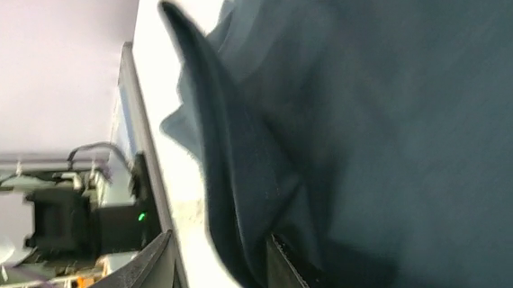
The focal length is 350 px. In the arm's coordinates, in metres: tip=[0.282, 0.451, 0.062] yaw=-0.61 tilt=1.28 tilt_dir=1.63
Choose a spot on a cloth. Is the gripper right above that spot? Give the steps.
Cloth: at (344, 116)
Going straight down, the gripper lands at: (225, 240)
Gap right in the image ≈ 0.034 m
Gap up in the image ≈ 0.049 m
Image right, in the arm's axes = (cos(yaw), sin(yaw)) = (cos(-0.61), sin(-0.61)) = (0.820, -0.573)
Image up, in the arm's axes = (-sin(yaw), cos(yaw)) = (0.573, 0.820)
Move = gap right × image right + gap up × image up = 0.034 × (0.820, -0.573) + 0.049 × (0.573, 0.820) = (0.056, 0.021) m
Goal = tip + move = (0.282, 0.451) + (0.056, 0.021) = (0.338, 0.472) m
Length of the move = √(0.056² + 0.021²) = 0.060 m
Lined up (within 0.02 m)? 0.060 ≥ 0.02, so no
